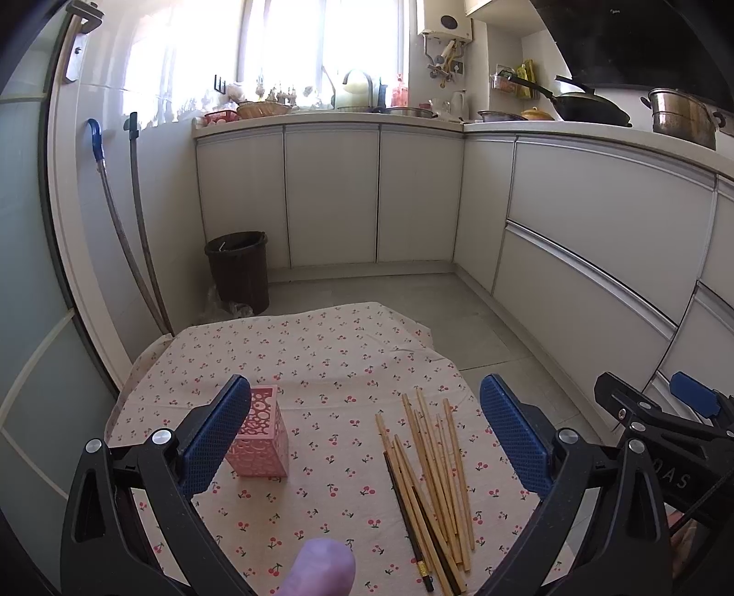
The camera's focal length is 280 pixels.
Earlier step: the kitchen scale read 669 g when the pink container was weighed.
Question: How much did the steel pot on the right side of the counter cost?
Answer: Can't tell from the photo

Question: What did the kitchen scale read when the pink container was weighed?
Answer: The scale read 669 g.

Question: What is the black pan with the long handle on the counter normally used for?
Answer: Cooking or frying food

Question: How far away from the viewer does point [273, 370] sit (inches)?
Answer: 17.8 inches, roughly.

Question: Is the dark waste bin near [239, 271] in excess of 15 inches from the lens?
Answer: Yes

Question: Is point [532, 231] or the cherry-print cloth near [321, 367] the nearer one?
Answer: The cherry-print cloth near [321, 367], I think.

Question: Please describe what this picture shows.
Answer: A gripper with blue pads is held over a cherry-patterned cloth with a pink openwork container and a bunch of chopsticks on it, in a kitchen with white cabinets, a dark bin and cookware on the counter.

